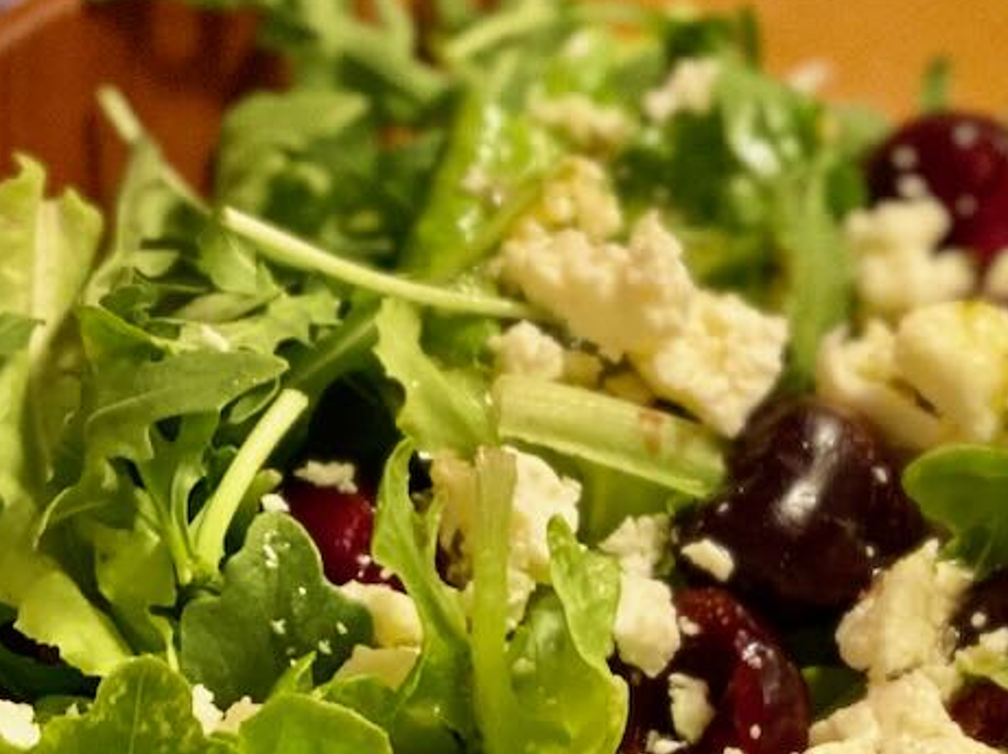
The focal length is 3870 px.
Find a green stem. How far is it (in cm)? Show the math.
Position in the image: (361, 272)
Edges: (217, 219), (521, 315)
Size in pixels = sqrt((521 - 217)**2 + (315 - 219)**2) = 319 px
Actual size ~ 3.6 cm
Distance from the camera = focal length * actual size / size in pixels = 3870 * 3.6 / 319 = 43.7 cm
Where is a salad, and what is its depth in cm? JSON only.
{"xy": [991, 746], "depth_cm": 40.7}
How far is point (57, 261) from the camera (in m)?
0.432
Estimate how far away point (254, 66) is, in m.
0.486
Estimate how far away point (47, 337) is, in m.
0.421
